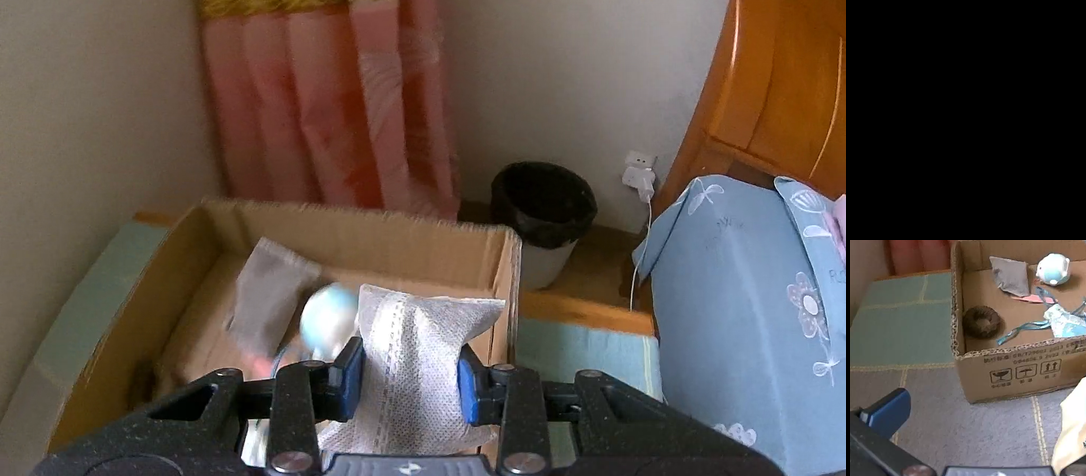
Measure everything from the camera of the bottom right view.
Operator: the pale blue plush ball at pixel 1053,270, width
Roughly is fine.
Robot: About 5 cm.
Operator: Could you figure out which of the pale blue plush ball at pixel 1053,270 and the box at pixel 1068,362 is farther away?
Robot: The pale blue plush ball, it's more distant.
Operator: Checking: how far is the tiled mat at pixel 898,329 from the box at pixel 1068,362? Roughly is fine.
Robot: About 24 cm apart.
